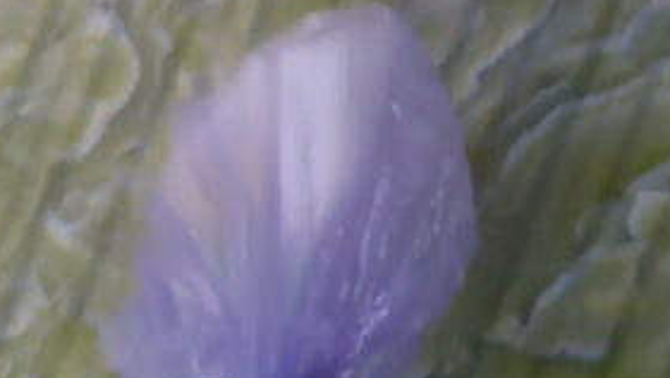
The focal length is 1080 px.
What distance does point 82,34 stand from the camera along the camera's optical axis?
64.3 centimetres

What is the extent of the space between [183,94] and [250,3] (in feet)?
0.227

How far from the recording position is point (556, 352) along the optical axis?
2.278 ft

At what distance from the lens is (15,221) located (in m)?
0.653

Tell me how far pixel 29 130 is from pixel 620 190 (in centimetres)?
36.7

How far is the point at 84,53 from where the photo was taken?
645 mm

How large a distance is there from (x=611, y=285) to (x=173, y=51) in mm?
309

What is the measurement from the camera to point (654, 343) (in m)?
0.699

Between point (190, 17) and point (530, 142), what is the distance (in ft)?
0.734

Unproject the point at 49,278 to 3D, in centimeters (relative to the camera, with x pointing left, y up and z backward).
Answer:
(17.5, -5.5, -65.9)

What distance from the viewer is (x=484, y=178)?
2.224 ft

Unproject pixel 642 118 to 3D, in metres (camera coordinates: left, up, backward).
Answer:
(-0.191, 0.044, -0.682)

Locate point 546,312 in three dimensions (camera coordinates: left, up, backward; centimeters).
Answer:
(-13.2, -7.6, -69.1)

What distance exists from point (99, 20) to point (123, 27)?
0.59 inches

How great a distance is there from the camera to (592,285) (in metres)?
0.692

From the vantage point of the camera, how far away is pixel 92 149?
2.140 ft

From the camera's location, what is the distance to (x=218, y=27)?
651mm
